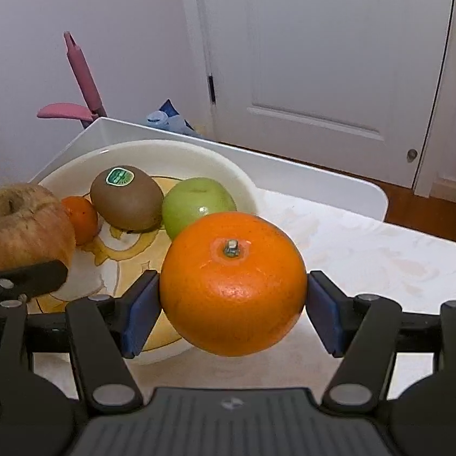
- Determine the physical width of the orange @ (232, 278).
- 1.9 inches
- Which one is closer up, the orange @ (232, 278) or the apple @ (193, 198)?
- the orange
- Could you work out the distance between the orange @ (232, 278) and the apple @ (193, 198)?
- 5.8 inches
